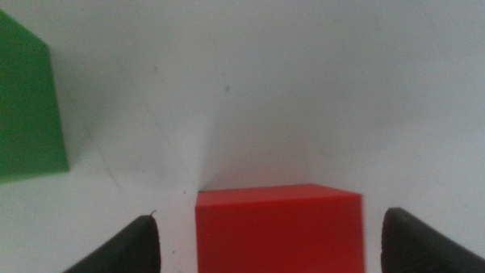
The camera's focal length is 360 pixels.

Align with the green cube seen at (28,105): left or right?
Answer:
left
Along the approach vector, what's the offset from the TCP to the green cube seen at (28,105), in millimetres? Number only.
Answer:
21
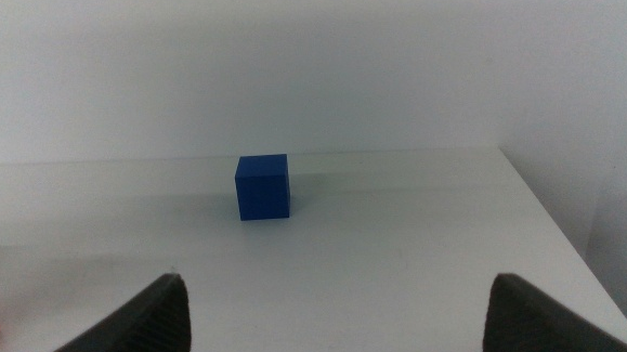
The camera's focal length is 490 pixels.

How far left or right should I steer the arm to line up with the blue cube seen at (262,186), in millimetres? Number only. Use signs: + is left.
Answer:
58
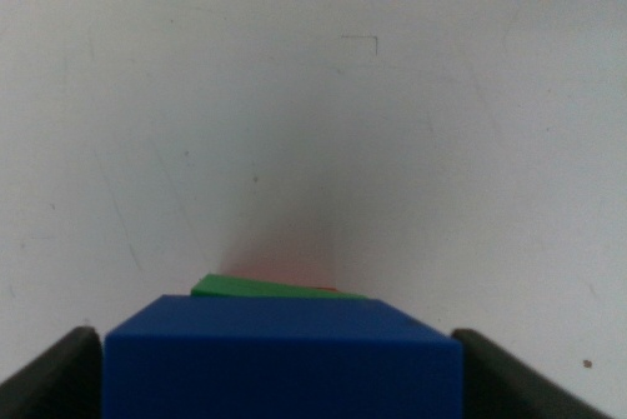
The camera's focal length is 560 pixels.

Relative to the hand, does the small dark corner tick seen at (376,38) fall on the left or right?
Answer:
right
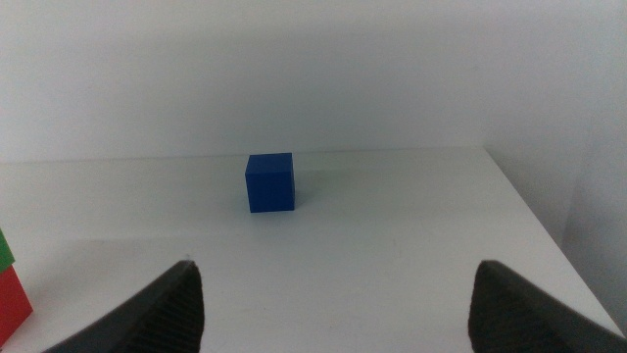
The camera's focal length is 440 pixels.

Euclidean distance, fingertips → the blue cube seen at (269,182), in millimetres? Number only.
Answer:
376
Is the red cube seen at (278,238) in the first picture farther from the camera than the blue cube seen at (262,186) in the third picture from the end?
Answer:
no
